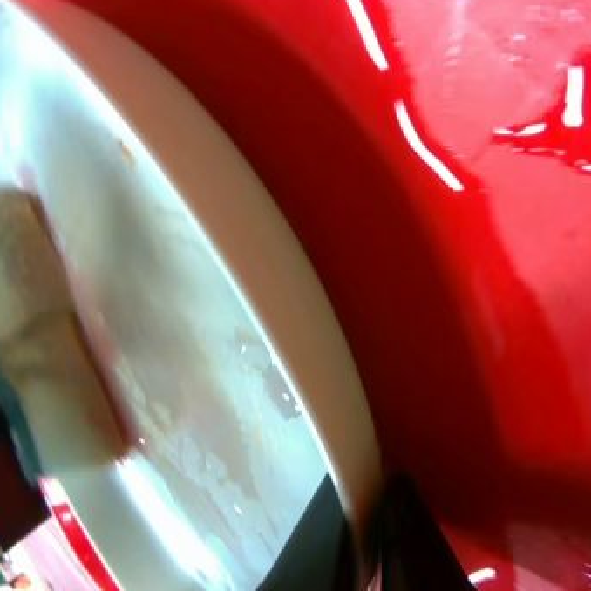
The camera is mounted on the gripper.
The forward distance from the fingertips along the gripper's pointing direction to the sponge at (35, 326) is 7.6 centimeters.
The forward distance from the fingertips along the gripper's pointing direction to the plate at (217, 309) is 2.9 centimeters.
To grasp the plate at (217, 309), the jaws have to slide left.
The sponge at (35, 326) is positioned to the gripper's left.
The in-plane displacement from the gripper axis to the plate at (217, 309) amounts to 3.0 centimeters to the left and 2.0 centimeters up.
